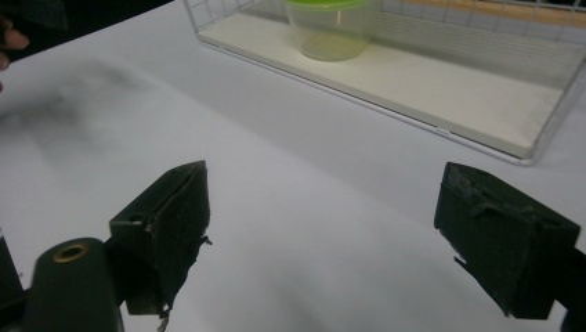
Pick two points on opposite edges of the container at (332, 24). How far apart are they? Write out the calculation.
Real size ≈ 7.9 cm
Edge pixels: (295, 30), (373, 30)
Apparent size = 373 - 295 = 78 px
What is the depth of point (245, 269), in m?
0.18
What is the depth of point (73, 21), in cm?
53.8
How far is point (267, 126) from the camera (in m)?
0.27
